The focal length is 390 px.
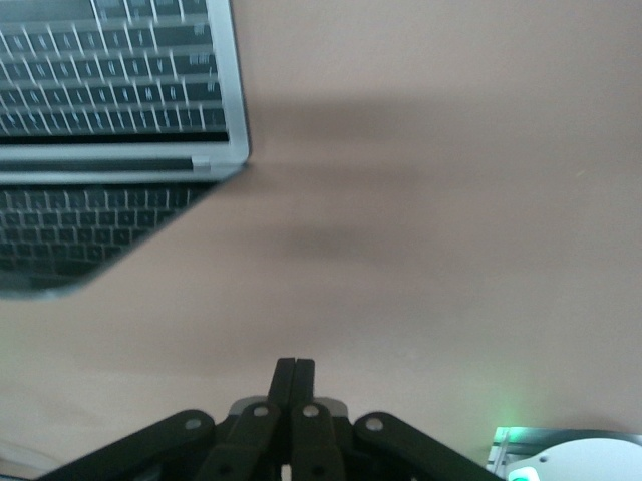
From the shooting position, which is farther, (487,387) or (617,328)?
(487,387)

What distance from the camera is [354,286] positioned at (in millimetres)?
365

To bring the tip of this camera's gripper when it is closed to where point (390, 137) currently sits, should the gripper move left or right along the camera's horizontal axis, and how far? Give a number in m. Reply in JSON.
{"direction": "right", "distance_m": 0.062}

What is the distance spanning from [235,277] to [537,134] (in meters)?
0.282

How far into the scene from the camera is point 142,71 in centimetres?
27.9

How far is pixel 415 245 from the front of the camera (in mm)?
337

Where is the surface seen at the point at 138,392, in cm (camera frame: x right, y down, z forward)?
(-23.1, 18.8, 48.2)

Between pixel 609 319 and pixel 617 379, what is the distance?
0.085m

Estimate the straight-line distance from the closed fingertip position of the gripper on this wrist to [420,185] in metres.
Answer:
0.200

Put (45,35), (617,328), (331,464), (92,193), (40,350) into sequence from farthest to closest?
(40,350)
(617,328)
(92,193)
(45,35)
(331,464)

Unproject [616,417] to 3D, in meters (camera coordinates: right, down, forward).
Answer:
(0.320, 0.192, 0.420)

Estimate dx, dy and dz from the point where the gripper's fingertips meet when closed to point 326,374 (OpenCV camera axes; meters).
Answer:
(0.014, 0.087, 0.266)

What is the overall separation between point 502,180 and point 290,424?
0.260 meters

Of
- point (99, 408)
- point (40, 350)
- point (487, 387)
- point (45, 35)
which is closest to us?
point (45, 35)

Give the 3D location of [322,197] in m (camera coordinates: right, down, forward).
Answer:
(-0.001, -0.037, 0.323)

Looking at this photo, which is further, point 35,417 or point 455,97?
point 35,417

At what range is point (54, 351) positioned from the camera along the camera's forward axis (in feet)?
1.497

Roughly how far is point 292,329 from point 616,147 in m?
0.316

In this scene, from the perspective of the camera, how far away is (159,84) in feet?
0.926

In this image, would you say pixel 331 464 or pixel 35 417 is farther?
pixel 35 417

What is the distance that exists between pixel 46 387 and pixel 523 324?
0.573 meters

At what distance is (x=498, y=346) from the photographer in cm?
38.6

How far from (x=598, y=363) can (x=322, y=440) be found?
40.1cm

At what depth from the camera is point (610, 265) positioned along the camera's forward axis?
328mm

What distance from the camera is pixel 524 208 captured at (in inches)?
12.24

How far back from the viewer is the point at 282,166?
313mm

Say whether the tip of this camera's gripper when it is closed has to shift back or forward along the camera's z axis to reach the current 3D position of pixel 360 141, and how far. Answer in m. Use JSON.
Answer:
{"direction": "forward", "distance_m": 0.133}
